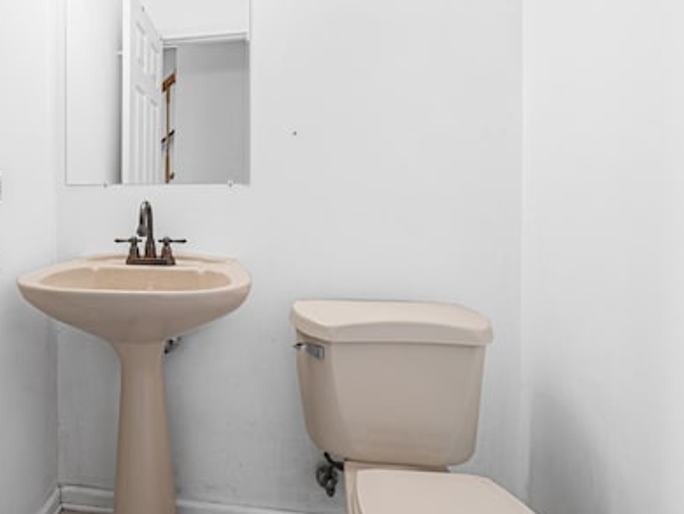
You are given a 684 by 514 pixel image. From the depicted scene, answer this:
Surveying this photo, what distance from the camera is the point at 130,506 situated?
3.66 ft

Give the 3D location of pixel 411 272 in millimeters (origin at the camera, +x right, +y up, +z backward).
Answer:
(180, -36, -1344)

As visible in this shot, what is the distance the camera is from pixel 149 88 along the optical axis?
123cm

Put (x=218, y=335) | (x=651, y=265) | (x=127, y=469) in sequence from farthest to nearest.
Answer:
(x=218, y=335) → (x=127, y=469) → (x=651, y=265)

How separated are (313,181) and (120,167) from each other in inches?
24.1

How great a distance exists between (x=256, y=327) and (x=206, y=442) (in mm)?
400

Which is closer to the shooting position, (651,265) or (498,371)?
(651,265)

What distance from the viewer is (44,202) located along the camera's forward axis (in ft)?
3.90

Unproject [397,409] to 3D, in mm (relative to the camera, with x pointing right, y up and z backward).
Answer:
(110, -348, -1117)

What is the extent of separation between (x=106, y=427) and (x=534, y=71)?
64.8 inches

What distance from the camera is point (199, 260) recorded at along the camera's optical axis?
1254mm

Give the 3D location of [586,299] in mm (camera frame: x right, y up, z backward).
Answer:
(506, -79, -1091)

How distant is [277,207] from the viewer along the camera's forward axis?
1.30 m

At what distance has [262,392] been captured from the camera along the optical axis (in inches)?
53.8

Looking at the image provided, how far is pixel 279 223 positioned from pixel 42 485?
1.08 m

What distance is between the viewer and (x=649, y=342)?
91 centimetres

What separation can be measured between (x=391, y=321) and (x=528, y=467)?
0.65 metres

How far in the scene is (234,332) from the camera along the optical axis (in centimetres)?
134

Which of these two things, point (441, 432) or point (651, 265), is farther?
point (441, 432)

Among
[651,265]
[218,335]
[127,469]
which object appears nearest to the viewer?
[651,265]

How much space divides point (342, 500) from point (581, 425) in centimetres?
69

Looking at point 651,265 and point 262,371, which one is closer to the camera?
point 651,265

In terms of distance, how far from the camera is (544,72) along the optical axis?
1.21 m
